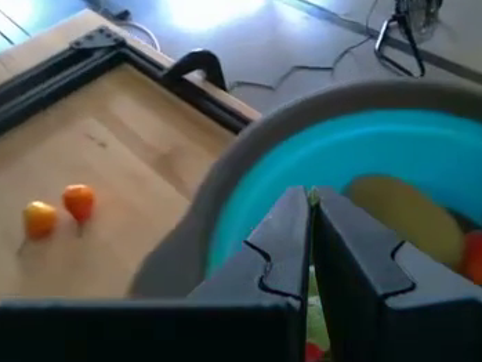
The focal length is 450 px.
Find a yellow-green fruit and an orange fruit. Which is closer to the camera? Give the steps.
Yellow-green fruit: pixel (397, 205), depth ≈ 22.5 cm
Orange fruit: pixel (40, 214), depth ≈ 44.2 cm
Depths: 22.5 < 44.2
Answer: yellow-green fruit
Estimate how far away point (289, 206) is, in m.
0.09
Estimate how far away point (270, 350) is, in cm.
3.4
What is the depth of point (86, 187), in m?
0.46
